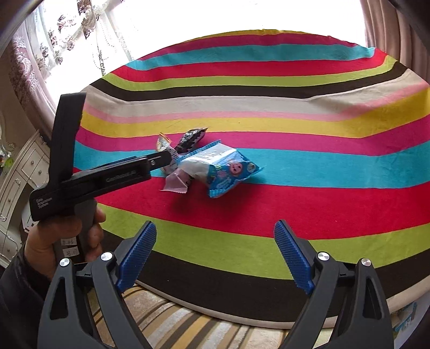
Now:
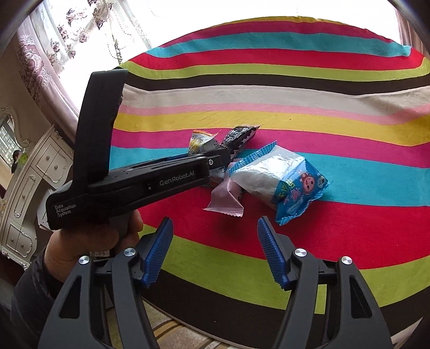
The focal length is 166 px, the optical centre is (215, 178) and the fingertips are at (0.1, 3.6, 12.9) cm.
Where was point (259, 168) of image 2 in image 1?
[197, 158]
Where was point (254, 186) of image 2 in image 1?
[194, 171]
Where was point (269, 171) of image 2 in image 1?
[203, 159]
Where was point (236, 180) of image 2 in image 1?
[182, 168]
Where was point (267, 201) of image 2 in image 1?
[204, 182]
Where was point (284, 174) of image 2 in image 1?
[215, 161]
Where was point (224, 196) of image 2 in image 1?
[173, 179]
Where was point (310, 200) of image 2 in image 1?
[237, 180]
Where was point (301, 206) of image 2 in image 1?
[229, 184]
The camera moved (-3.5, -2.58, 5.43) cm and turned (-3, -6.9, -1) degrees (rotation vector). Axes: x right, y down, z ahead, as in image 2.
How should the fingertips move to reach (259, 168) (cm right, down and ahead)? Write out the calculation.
Match in image 1: (197, 158)
Lens distortion: small
Without the rotation = (197, 158) rotated by (3, 6.9, 1) degrees = (217, 149)
Shift in x = 217 − 259 = -42 px
Pixels from centre = 217 − 215 = 2 px
Depth = (focal length × move right − pixels from centre × move ahead) ÷ shift = (166 × (-3.5) − 2 × 5.43) ÷ (-42) = (-581 − 10.86) ÷ (-42) = -591.86 ÷ (-42) = 14.1 cm
Right of the camera = (x − centre x) × depth ÷ focal length = (259 − 215) × 14.1 ÷ 166 = 3.7 cm
Down from the camera = (y − centre y) × depth ÷ focal length = (168 − 178) × 14.1 ÷ 166 = -0.8 cm
From the fingertips = (right, down, depth) − fingertips = (3.7, -0.8, 14.1) − (0.1, 3.6, 12.9) = (3.6, -4.4, 1.2) cm
Between the fingers? no
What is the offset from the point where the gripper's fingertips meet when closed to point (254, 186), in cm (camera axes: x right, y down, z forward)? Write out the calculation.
Match in image 1: (194, 171)
Lens distortion: small
Without the rotation = (194, 171) rotated by (3, 6.9, 1) degrees = (214, 162)
Shift in x = 214 − 254 = -40 px
Pixels from centre = 214 − 215 = -1 px
Depth = (focal length × move right − pixels from centre × move ahead) ÷ shift = (166 × (-3.5) − (-1) × 5.43) ÷ (-40) = (-581 − (-5.43)) ÷ (-40) = -575.57 ÷ (-40) = 14.4 cm
Right of the camera = (x − centre x) × depth ÷ focal length = (254 − 215) × 14.4 ÷ 166 = 3.4 cm
Down from the camera = (y − centre y) × depth ÷ focal length = (186 − 178) × 14.4 ÷ 166 = 0.7 cm
From the fingertips = (right, down, depth) − fingertips = (3.4, 0.7, 14.4) − (0.1, 3.6, 12.9) = (3.3, -2.9, 1.5) cm
Between the fingers? no
